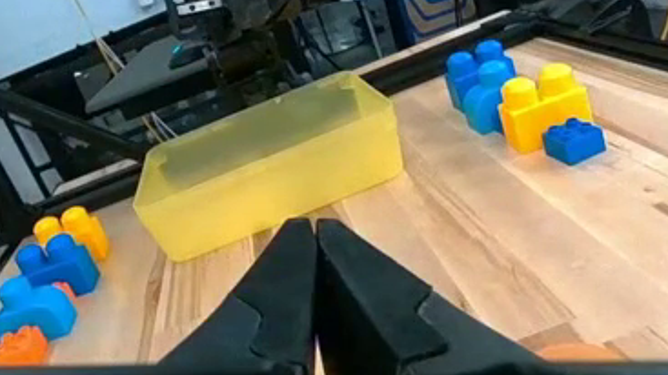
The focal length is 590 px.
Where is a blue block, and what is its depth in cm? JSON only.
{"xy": [572, 141], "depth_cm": 45.2}
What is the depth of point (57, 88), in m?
3.162
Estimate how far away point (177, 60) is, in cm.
122.8
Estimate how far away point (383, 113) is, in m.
0.522
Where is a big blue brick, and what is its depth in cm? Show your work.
Position in the image: (483, 97)
Edges: (479, 133), (493, 60)
Apparent size = sqrt((493 - 479)**2 + (133 - 60)**2) = 74 px
True size ~ 7.0 cm
Distance = focal length * true size / apparent size = 590 * 7.0 / 74 = 55.8 cm
